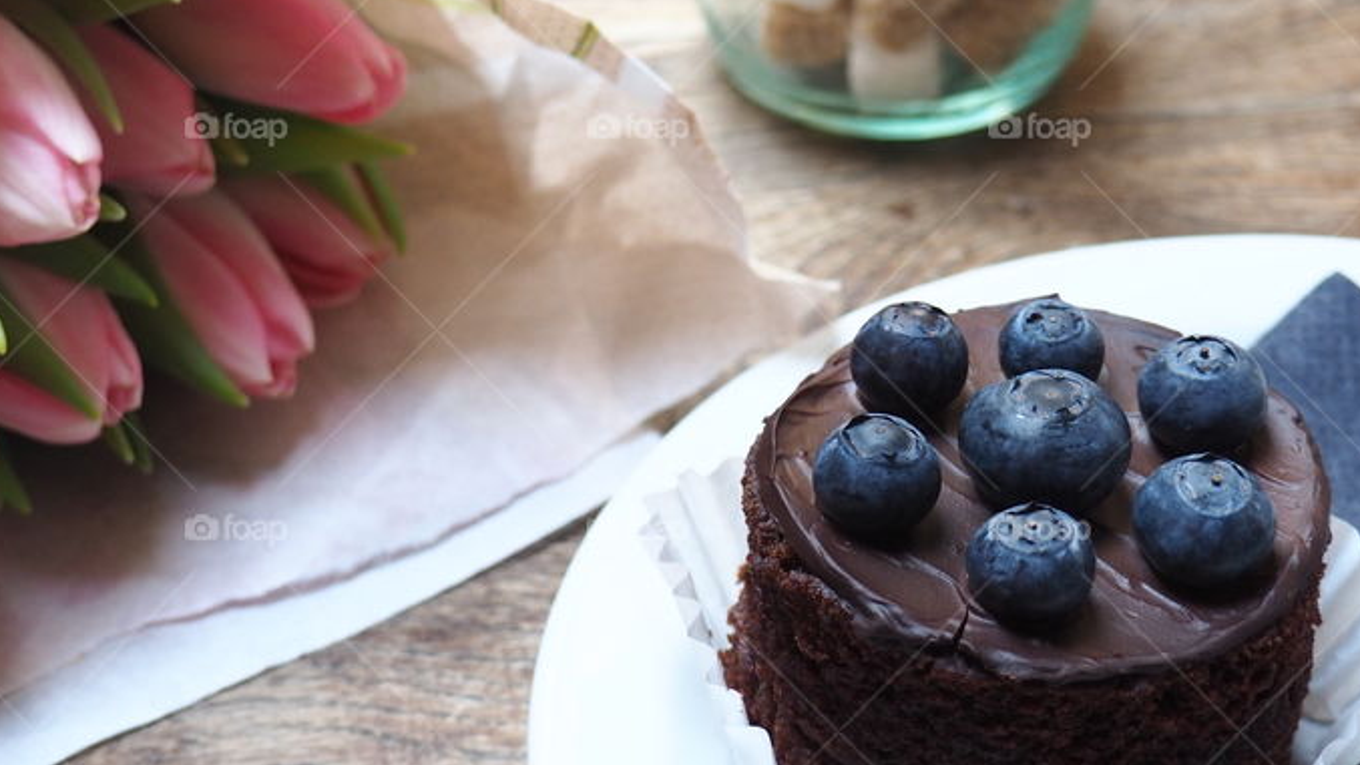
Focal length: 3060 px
Need to know how long the chocolate frosting is before moving on. In centimeters, please. Roughly is fine.
=> roughly 6 cm
How wide is the blueberry at column 1045, row 440 from the gripper's point of view, in centimeters? Roughly is fine.
=> roughly 2 cm
Give me the depth of the pink tulip at column 270, row 31. In centimeters, please. Roughly is fine.
=> roughly 40 cm
